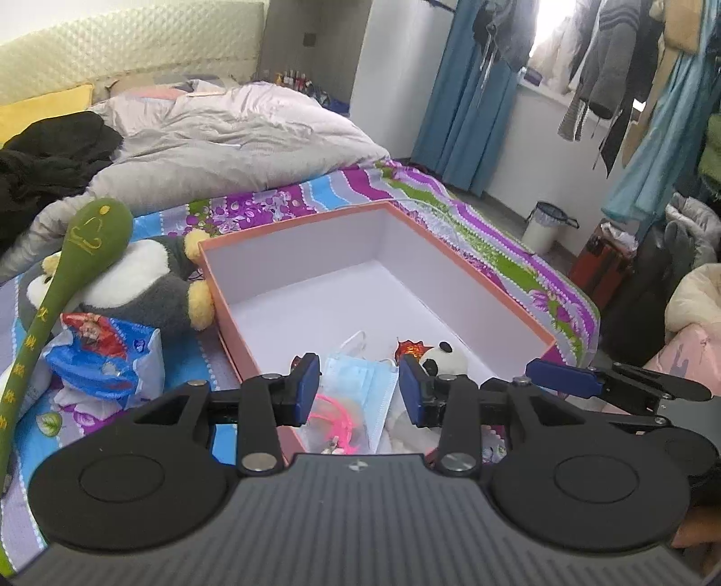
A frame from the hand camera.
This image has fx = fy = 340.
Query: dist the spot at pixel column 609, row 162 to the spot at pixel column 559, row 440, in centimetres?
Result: 139.6 cm
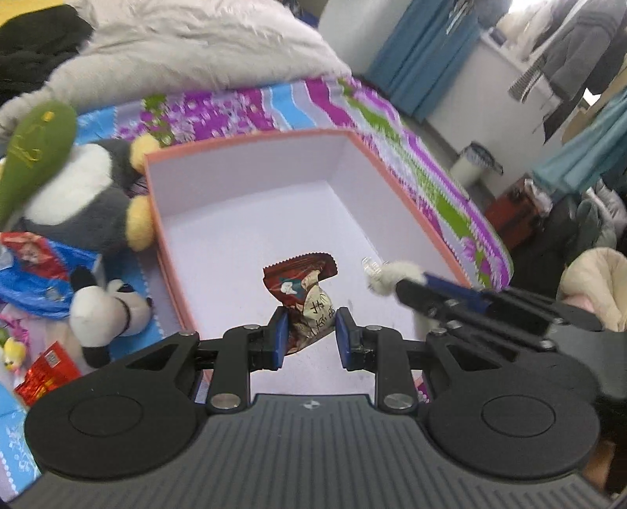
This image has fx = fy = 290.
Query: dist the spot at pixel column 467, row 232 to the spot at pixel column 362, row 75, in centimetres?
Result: 203.3 cm
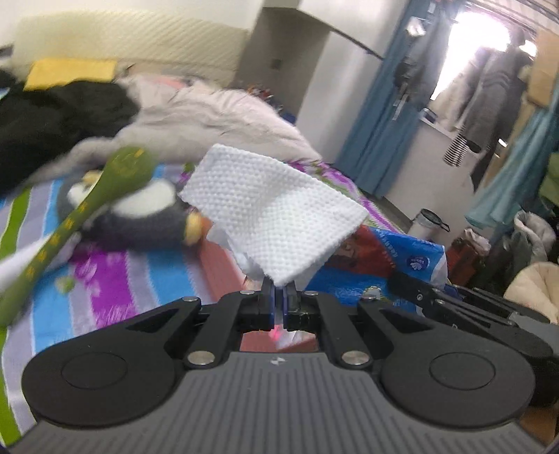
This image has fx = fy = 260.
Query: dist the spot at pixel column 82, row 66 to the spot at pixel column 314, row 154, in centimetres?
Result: 156.6 cm
